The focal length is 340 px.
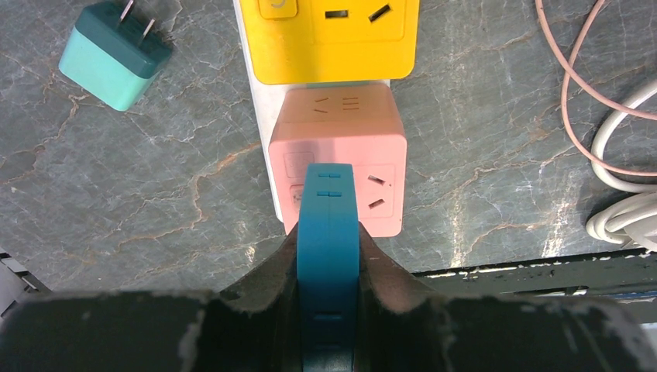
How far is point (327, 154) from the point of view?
0.472 ft

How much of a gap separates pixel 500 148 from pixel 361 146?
14.6cm

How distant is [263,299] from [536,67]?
21.7cm

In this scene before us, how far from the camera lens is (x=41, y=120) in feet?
0.769

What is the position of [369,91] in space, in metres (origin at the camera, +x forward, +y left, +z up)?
(0.174, -0.018, 0.050)

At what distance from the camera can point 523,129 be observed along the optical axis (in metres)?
0.231

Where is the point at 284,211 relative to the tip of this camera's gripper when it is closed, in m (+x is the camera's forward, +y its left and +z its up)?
(0.013, 0.022, 0.007)

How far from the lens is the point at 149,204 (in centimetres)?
28.0

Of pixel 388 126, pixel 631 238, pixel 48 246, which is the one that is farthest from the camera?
pixel 48 246

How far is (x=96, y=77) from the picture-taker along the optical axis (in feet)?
0.617

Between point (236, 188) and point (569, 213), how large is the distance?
0.273 m

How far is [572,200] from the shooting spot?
267mm

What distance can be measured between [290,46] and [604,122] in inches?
8.74

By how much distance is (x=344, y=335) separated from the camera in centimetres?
9.9

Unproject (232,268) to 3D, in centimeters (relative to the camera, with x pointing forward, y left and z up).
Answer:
(32.6, 9.9, -7.9)

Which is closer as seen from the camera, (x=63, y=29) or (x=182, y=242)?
(x=63, y=29)

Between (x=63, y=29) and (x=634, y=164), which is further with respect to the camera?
(x=634, y=164)

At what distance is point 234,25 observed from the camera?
0.195m

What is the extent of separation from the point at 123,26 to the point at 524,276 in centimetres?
37.4

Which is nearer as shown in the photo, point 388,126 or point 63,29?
point 388,126

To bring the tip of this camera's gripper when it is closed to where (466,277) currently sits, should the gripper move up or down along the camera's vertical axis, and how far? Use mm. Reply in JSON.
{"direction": "down", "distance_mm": 69}

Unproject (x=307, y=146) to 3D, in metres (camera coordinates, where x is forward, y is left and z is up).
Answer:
(0.142, 0.011, 0.017)

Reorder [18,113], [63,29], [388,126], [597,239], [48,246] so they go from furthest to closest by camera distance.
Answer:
[48,246] > [597,239] > [18,113] > [63,29] > [388,126]

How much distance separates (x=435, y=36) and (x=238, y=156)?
6.13 inches

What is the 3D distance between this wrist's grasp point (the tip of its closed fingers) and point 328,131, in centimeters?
4.3

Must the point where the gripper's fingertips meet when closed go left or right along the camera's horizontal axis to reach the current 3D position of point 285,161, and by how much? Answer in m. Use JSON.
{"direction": "left", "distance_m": 0.019}

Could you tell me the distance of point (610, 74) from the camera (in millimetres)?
206
